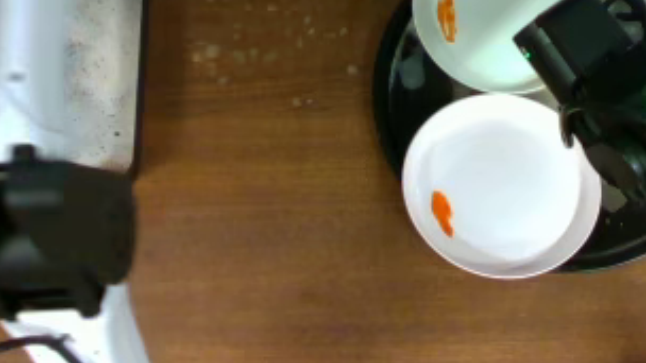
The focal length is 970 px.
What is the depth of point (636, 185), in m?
0.53
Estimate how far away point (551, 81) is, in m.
0.62
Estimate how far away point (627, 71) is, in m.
0.58
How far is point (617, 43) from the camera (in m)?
0.59
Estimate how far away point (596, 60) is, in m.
0.58
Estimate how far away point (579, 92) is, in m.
0.60
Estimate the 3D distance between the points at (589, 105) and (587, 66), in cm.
3.1
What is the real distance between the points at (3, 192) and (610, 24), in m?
0.36
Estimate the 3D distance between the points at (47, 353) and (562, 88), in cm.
34.8
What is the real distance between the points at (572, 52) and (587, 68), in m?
0.01
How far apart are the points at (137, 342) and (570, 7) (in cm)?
35.0
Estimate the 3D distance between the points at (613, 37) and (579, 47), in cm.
2.2
